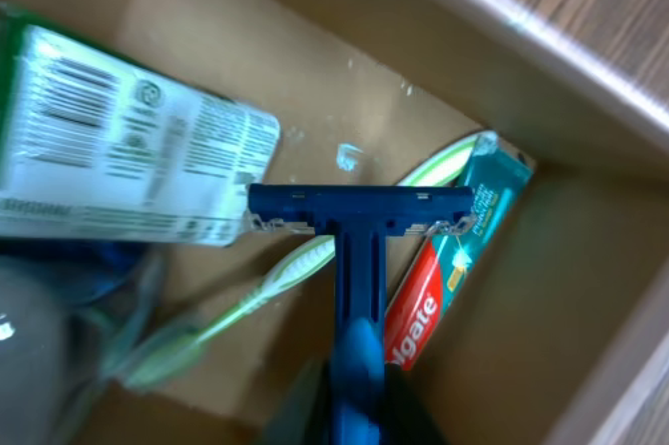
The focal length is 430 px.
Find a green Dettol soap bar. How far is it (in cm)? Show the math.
Location: (100, 153)
Endpoints: (69, 238), (138, 65)
Span in pixels = sqrt((138 - 69)^2 + (238 - 65)^2) = 186 px
True span ≈ 5.1 cm
Depth = focal length * true span / span in pixels = 430 * 5.1 / 186 = 11.8 cm
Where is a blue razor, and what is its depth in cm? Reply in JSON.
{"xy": [354, 213], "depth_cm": 8.6}
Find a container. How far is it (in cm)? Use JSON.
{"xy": [383, 69], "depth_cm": 18.0}
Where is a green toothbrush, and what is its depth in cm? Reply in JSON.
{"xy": [170, 351], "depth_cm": 17.6}
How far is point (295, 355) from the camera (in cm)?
20.9
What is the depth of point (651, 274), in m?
0.121
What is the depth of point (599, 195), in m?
0.153
